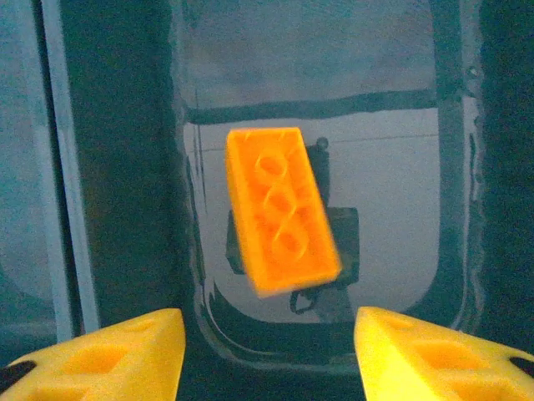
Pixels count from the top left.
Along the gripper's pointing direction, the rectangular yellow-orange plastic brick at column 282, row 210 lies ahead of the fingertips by 3.8 cm.
